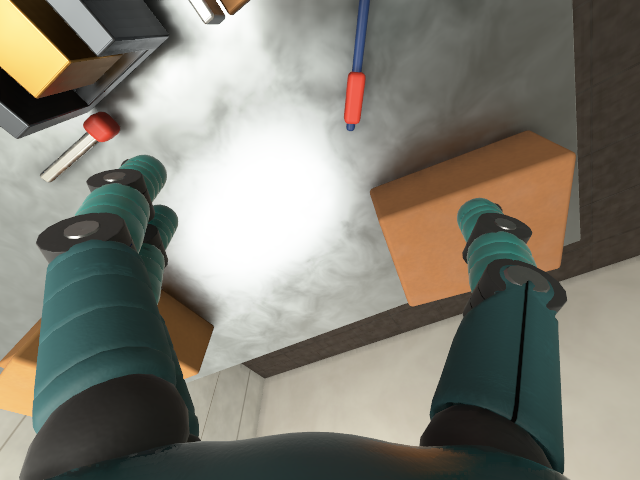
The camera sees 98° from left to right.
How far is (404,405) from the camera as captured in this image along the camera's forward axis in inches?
67.16

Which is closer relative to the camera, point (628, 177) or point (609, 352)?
point (628, 177)

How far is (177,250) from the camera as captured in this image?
0.440 m

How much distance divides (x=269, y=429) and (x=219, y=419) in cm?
40.9

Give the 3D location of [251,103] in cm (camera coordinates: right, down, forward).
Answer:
(-7.7, -15.3, 31.1)

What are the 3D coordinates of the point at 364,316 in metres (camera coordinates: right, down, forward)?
(0.088, 0.151, 0.548)

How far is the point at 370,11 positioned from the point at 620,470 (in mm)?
1853

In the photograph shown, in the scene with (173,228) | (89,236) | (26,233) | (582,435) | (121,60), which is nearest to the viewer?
(89,236)

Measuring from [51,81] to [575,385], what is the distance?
6.703ft

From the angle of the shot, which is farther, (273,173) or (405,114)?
(273,173)

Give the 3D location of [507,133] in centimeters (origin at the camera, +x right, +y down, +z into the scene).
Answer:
(22.5, -12.8, 33.4)

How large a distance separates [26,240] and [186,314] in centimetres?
25.9

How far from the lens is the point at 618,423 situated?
121.2 cm

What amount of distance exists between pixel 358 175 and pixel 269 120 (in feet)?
0.423

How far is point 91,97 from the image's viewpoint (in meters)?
0.289

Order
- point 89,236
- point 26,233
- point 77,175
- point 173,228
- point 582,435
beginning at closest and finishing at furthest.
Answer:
point 89,236 < point 173,228 < point 77,175 < point 26,233 < point 582,435

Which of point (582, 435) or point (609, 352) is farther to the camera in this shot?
point (609, 352)

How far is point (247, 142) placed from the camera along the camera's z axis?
337mm

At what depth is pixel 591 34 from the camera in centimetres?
96.5

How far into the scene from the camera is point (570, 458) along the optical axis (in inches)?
47.87

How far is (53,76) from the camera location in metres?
0.215

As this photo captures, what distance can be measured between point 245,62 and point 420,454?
340mm

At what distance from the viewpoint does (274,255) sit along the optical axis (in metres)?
0.448
